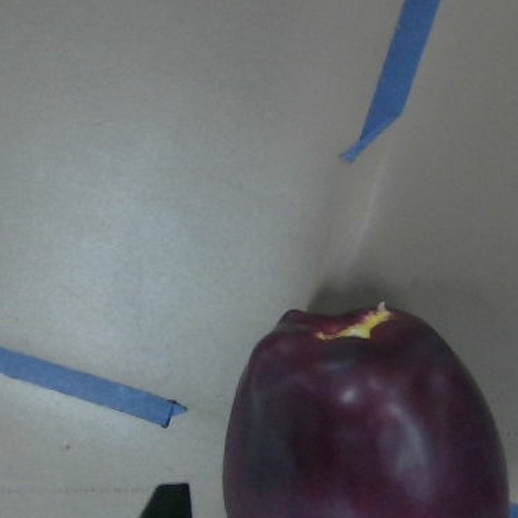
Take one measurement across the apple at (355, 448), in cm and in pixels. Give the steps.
Actual span ≈ 7.6 cm
Edge pixels: (225, 448), (503, 448)
Span in pixels = 503 - 225 = 278 px
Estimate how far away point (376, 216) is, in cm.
20.0
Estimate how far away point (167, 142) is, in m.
0.199
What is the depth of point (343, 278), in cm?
20.5
